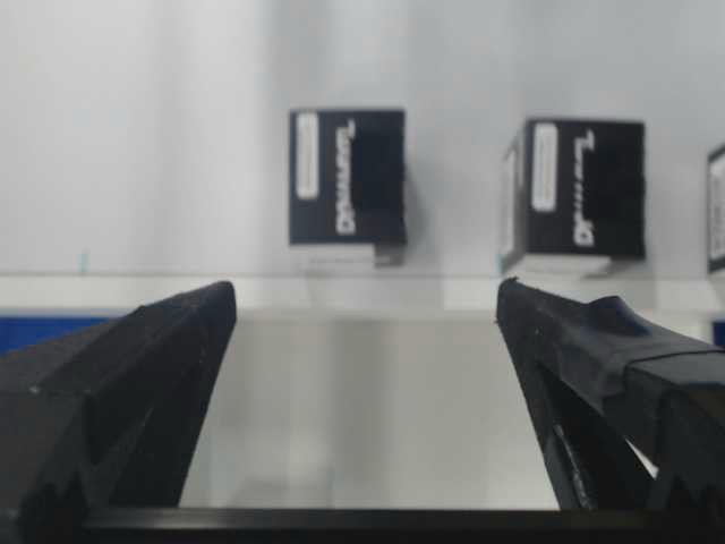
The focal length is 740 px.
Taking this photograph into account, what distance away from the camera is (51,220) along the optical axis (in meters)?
0.351

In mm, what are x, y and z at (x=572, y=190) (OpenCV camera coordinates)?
(85, -36, 291)

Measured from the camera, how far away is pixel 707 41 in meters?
0.351

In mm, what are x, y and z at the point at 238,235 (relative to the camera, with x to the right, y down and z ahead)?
(-56, -22, 348)

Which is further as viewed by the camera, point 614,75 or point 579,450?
point 614,75

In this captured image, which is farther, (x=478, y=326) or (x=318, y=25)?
(x=478, y=326)

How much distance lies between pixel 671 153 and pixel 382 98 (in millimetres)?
139

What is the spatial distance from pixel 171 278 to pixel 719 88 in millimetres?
274

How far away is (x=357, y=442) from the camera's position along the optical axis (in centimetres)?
41.2

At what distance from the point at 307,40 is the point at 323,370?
178 mm

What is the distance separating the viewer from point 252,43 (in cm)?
35.6

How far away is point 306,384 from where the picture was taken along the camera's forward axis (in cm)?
41.7

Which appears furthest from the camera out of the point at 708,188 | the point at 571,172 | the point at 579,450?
the point at 708,188

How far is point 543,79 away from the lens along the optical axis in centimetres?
35.1

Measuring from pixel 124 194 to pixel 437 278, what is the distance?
15.4cm

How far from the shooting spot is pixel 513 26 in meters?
0.353

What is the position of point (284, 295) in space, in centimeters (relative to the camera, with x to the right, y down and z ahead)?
(-3.4, 0.6, 34.3)

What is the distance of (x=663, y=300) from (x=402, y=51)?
16.9 centimetres

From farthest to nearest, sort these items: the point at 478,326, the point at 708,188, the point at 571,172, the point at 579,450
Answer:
the point at 478,326
the point at 708,188
the point at 571,172
the point at 579,450

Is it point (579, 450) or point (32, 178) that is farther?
point (32, 178)

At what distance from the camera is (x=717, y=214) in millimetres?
330

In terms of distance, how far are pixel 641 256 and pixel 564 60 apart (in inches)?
4.55

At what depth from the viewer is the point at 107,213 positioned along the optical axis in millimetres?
351
